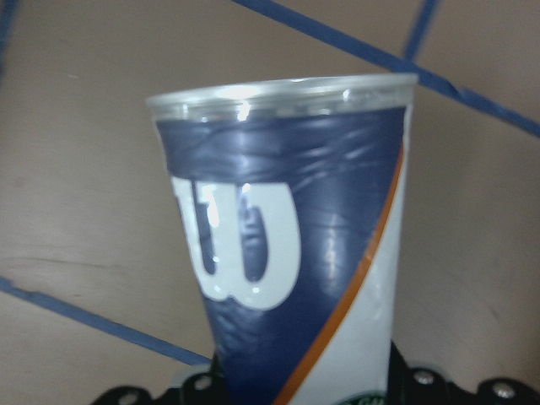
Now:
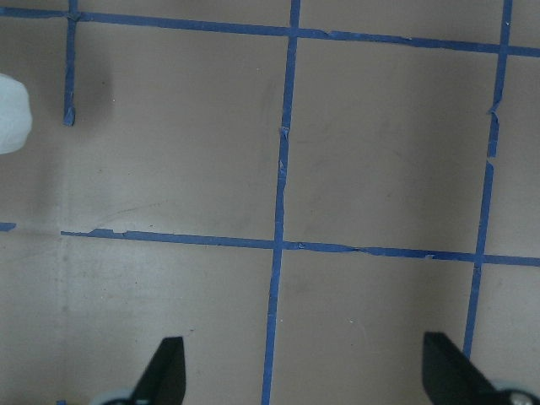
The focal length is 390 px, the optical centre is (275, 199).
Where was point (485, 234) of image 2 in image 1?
out of view
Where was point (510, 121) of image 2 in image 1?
out of view
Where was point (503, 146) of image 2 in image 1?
out of view
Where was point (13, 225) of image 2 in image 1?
out of view
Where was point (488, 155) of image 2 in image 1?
out of view
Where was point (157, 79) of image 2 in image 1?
[134, 56]
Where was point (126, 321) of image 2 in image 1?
out of view
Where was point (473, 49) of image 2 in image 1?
out of view
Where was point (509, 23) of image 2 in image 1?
out of view
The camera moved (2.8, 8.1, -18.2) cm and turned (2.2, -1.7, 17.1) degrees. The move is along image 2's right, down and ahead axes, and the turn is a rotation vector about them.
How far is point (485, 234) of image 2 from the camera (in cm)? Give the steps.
Match in image 1: out of view, so can't triangulate
Depth ≈ 45.4 cm
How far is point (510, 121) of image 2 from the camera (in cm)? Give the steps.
Match in image 1: out of view, so can't triangulate
Depth ≈ 44.2 cm
